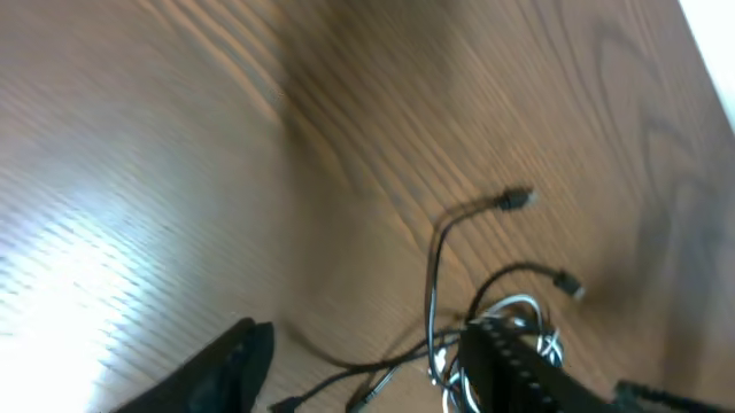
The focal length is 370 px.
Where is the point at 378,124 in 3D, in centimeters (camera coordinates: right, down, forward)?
(0.6, -5.8, 26.5)

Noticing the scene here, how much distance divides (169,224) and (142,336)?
73 millimetres

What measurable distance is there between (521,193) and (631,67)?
172 mm

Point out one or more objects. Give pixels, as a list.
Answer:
- cords (434,275)

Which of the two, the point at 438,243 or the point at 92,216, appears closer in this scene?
the point at 92,216

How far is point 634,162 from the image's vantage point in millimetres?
382

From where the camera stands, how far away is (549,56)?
314 millimetres

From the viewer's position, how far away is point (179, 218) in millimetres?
226

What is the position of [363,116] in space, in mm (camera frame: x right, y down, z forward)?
(-5, -63, 260)

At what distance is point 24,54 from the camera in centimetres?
18.5

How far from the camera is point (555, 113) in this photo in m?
0.328

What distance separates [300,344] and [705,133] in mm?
495

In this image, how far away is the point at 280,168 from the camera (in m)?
0.244

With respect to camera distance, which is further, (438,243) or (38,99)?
(438,243)

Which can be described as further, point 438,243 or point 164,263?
point 438,243

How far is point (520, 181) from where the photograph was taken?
326 millimetres

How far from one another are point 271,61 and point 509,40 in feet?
0.619

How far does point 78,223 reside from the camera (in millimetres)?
206
